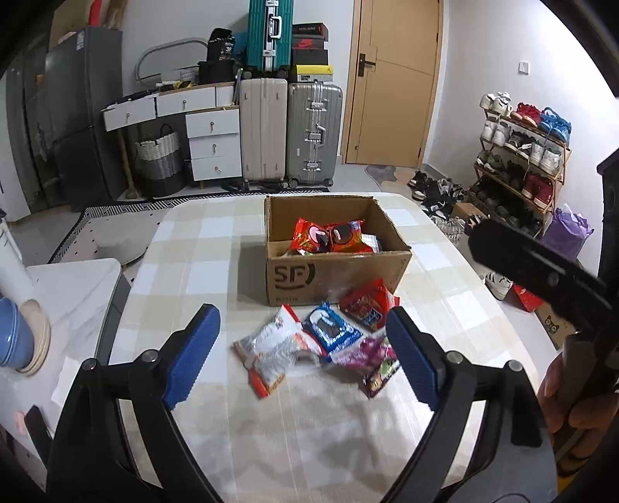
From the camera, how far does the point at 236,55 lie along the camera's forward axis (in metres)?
1.339

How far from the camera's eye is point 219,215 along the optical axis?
617 mm

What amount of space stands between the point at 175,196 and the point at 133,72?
52.26 inches

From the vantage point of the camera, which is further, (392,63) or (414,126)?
(414,126)

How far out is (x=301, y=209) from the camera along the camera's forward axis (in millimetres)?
479

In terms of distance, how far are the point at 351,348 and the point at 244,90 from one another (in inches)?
68.89

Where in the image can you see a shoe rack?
[522, 154]

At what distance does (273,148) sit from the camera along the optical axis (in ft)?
5.876

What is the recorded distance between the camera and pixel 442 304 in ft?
1.325

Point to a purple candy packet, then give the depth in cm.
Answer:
(371,360), 28.1 cm

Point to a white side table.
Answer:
[77, 294]

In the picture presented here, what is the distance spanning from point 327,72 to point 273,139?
698mm

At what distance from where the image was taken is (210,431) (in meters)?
0.218

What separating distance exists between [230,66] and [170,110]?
54.3cm

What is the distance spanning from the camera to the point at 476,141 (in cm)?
189.5

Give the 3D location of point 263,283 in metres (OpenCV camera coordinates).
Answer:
(-0.074, 0.077, 0.442)

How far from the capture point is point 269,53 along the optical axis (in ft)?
4.201

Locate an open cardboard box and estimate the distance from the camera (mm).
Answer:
[337,271], 359 mm

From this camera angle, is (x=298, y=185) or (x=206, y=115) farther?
(x=298, y=185)

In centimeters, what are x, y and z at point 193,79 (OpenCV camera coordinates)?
(-93.0, -138.6, 150.6)

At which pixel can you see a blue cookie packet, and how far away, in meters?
[333,328], 0.342 meters

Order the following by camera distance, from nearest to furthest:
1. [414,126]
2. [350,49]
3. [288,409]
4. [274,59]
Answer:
[288,409] < [274,59] < [350,49] < [414,126]

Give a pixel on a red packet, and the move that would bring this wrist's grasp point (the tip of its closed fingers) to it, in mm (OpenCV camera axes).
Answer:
[367,305], offset (105, 67, 235)
